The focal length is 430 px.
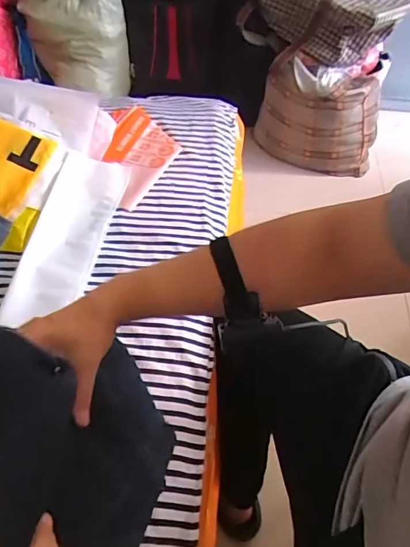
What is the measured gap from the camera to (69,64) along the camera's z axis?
5.184 ft

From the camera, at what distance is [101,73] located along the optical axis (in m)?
1.614

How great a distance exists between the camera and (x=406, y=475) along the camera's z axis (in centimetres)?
32.4

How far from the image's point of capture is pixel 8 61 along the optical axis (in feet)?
5.367

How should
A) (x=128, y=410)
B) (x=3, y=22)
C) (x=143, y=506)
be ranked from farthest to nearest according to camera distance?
(x=3, y=22) → (x=128, y=410) → (x=143, y=506)

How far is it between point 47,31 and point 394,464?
1.722 m

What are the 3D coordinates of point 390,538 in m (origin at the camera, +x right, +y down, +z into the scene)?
(0.137, 0.196, 0.318)

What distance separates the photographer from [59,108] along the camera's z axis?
2.938 ft

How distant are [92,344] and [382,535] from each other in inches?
11.65

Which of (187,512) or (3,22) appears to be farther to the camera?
(3,22)

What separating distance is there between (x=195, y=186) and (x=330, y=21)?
89.6cm

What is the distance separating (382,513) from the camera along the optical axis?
13.12 inches

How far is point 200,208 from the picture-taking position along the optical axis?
2.766 ft

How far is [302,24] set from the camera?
4.641 feet

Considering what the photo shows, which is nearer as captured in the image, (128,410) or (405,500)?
(405,500)

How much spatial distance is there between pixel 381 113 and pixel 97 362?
170.8cm

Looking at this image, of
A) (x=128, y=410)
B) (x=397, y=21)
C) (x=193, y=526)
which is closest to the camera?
(x=128, y=410)

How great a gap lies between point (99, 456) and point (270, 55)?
1.878 m

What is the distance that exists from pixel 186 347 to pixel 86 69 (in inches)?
52.31

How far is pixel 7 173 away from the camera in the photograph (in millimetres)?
831

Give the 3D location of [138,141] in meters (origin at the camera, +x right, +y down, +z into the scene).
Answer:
(-0.148, -0.294, 0.953)

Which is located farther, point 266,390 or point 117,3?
point 117,3

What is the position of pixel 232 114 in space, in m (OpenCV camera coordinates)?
(0.068, -0.385, 1.041)
